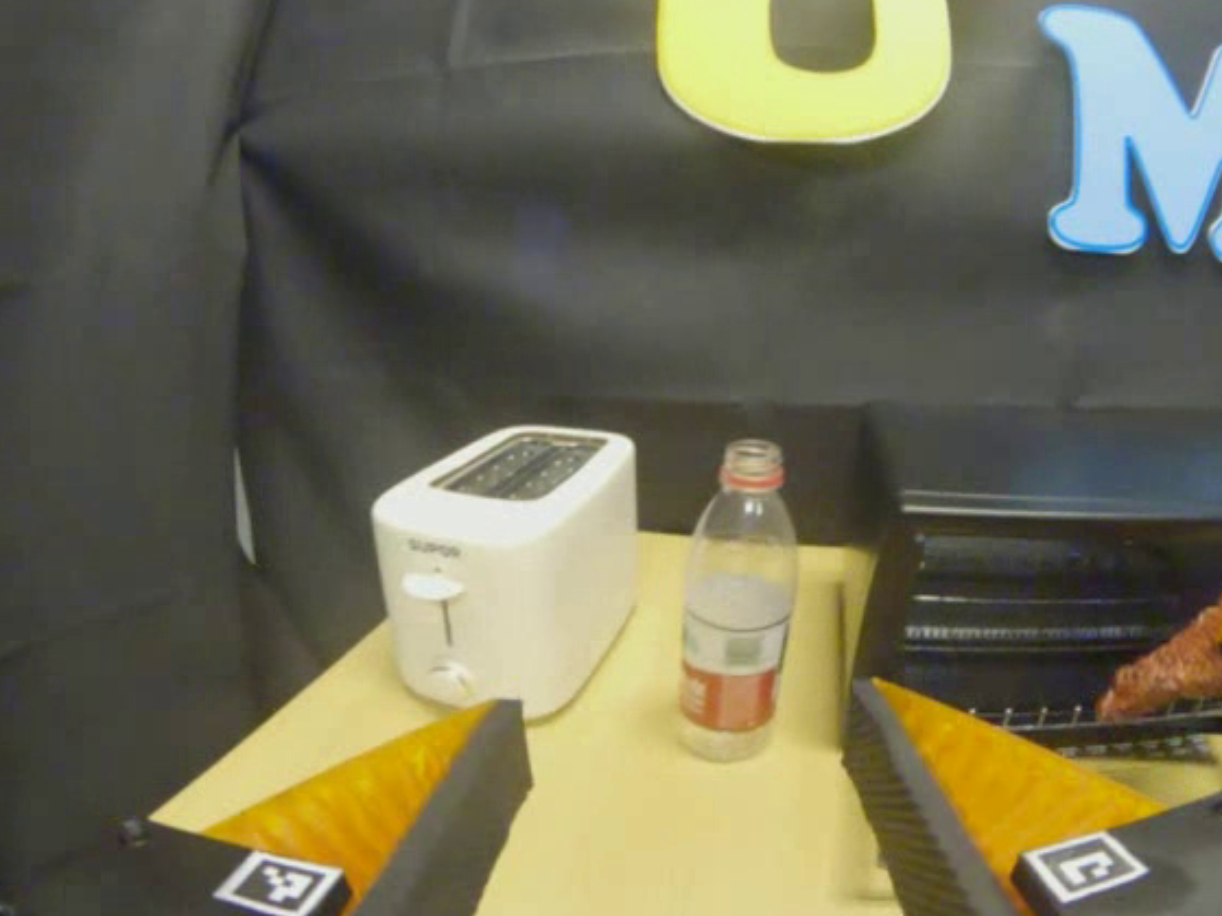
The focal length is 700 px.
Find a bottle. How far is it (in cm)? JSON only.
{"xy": [737, 602], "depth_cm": 36.8}
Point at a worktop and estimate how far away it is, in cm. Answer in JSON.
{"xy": [661, 903], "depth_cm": 27.0}
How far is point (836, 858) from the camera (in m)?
0.30
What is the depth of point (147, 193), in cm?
54.5
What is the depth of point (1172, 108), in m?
0.58
